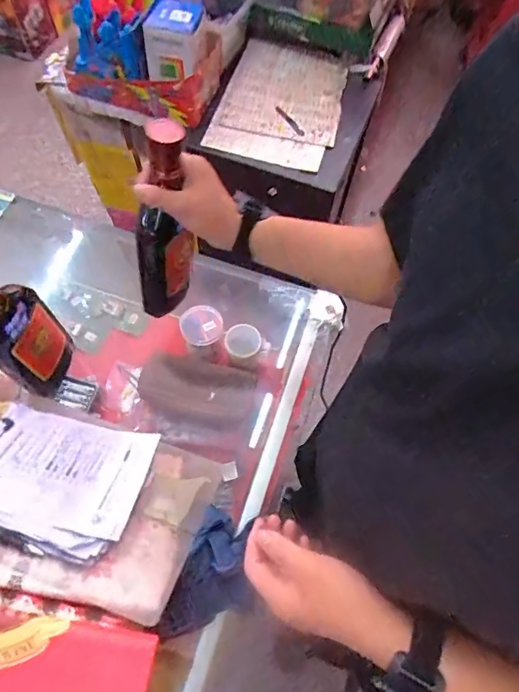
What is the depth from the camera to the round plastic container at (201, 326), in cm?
88.3
